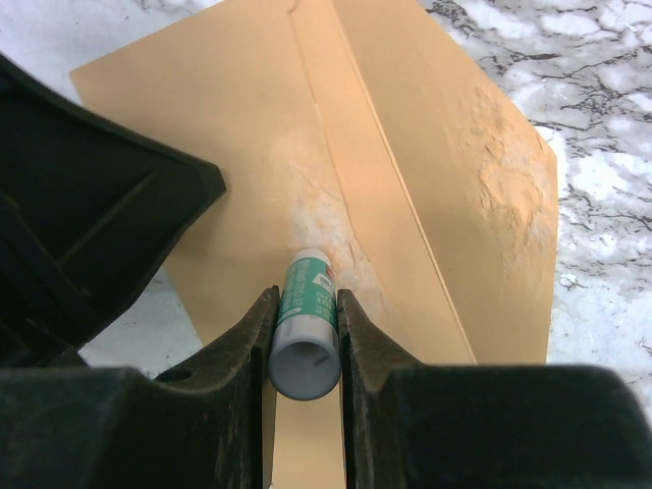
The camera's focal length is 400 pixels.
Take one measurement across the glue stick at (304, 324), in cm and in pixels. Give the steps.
True span ~ 1.8 cm
Opposite edges: (276, 324), (337, 324)
Apparent span = 337 - 276 = 61 px
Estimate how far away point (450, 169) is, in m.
0.172
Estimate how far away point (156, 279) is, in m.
0.177
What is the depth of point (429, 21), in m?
0.165
